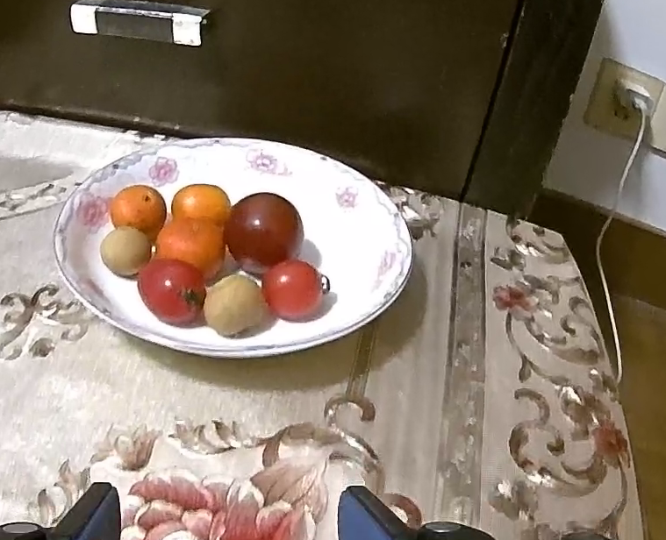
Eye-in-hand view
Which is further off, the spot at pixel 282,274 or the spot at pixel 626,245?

The spot at pixel 626,245 is further.

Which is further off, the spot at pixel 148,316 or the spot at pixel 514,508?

The spot at pixel 148,316 is further.

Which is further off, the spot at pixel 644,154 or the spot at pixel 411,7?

The spot at pixel 644,154 is further.

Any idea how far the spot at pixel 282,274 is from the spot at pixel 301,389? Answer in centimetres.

~5.4cm

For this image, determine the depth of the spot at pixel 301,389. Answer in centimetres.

Estimated at 28.8cm.

